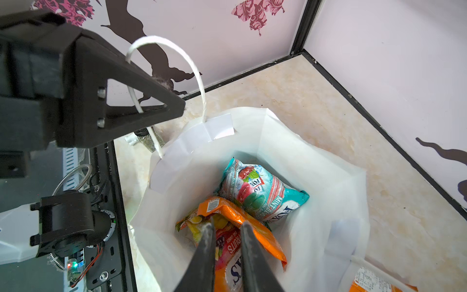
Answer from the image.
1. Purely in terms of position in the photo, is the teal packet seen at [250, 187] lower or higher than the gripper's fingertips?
higher
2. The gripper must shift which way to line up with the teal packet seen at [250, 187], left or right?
right
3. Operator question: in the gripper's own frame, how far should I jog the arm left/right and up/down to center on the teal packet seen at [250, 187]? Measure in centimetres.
right by 4.6 and down by 11.9
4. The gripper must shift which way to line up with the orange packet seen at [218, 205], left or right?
left
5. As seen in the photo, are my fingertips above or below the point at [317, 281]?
above
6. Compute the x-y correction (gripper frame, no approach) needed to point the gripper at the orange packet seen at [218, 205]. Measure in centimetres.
left by 1.1 and down by 10.3
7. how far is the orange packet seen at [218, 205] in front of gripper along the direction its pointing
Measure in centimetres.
11.2
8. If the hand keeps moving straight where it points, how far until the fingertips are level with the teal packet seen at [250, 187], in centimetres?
16.6
